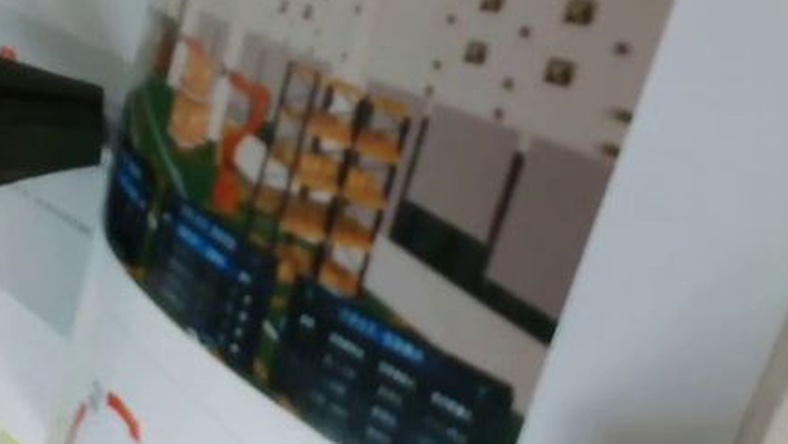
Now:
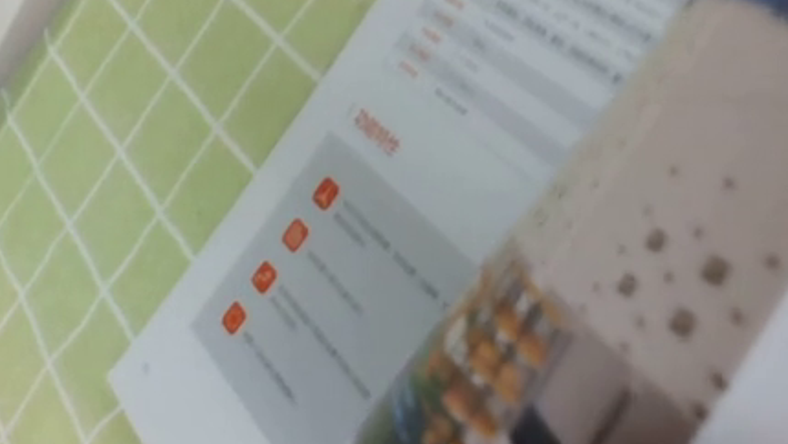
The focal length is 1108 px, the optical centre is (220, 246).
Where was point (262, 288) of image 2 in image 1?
out of view
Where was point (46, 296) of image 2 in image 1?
out of view
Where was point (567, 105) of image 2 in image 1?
out of view
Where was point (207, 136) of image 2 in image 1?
out of view
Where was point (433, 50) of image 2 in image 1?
out of view
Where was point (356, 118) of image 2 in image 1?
out of view
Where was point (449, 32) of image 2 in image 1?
out of view
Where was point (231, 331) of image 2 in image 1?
out of view
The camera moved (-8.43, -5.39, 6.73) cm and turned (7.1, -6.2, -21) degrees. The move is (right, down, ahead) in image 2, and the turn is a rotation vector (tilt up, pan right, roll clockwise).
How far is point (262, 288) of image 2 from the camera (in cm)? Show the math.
In image 1: out of view, so can't triangulate
Depth: about 37.0 cm
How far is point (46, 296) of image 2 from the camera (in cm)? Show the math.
In image 1: out of view, so can't triangulate
Depth: about 47.4 cm
